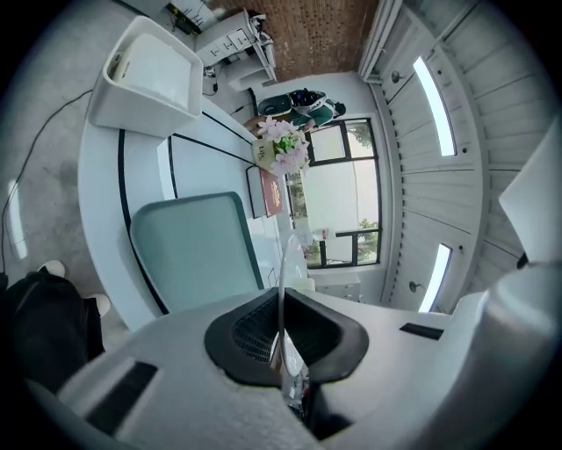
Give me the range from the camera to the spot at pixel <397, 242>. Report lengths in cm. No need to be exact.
It's roughly 244 centimetres from the lens.
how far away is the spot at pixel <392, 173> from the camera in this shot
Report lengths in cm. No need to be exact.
Approximately 218 centimetres.
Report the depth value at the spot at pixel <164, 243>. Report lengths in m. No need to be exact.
0.14 metres or so.
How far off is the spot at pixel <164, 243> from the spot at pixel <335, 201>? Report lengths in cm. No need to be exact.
Around 320 centimetres.
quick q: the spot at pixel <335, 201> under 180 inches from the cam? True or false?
True
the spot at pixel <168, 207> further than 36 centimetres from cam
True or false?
False
